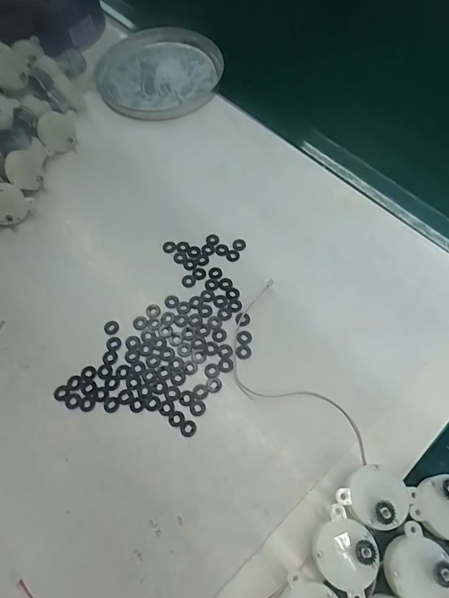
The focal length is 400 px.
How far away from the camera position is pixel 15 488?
0.796ft

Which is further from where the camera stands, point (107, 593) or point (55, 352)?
point (55, 352)

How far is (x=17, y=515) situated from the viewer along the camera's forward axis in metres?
0.237

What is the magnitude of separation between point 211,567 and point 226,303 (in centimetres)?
16.7

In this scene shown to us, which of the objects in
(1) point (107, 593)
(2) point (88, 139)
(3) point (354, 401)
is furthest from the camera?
(2) point (88, 139)

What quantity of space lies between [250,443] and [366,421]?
7.8 cm

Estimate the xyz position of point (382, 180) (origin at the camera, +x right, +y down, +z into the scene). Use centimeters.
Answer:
(13.8, -10.3, 34.4)

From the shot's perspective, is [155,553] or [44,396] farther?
[44,396]

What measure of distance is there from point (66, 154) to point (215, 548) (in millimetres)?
344

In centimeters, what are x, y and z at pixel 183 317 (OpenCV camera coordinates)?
(-3.1, 1.4, 29.4)

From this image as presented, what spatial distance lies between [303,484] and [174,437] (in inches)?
3.39

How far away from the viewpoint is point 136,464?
251 millimetres

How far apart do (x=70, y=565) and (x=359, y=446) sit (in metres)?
0.185

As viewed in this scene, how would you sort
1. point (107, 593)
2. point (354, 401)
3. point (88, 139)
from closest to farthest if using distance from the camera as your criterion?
point (107, 593) → point (354, 401) → point (88, 139)

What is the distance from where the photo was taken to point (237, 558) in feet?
0.741

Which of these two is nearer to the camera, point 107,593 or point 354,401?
point 107,593

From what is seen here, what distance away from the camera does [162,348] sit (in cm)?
28.4

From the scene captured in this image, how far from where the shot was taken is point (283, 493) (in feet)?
0.790

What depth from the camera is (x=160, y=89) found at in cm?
41.8

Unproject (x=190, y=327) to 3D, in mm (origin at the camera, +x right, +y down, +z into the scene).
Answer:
(-25, 21, 290)

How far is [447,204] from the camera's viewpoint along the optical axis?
572 millimetres

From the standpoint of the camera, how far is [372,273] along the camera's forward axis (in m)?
0.313

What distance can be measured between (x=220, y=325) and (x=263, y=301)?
3.7 cm
